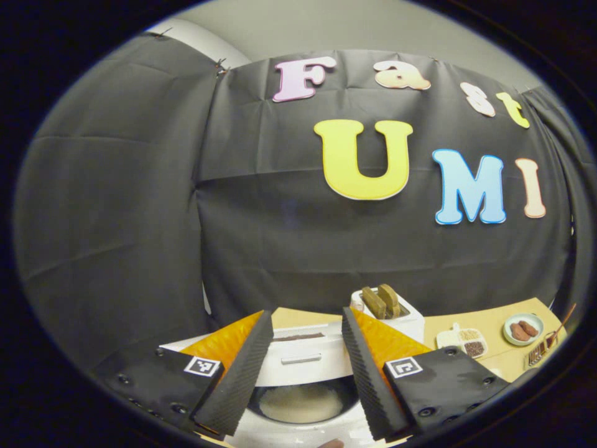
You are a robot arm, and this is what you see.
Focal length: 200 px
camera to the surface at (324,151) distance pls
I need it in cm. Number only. 71.7
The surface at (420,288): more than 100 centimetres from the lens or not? no
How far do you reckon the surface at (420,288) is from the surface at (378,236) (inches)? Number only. 12.0
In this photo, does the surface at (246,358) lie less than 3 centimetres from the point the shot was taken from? no
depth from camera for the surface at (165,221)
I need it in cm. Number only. 67.6
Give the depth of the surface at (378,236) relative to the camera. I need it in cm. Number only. 68.0
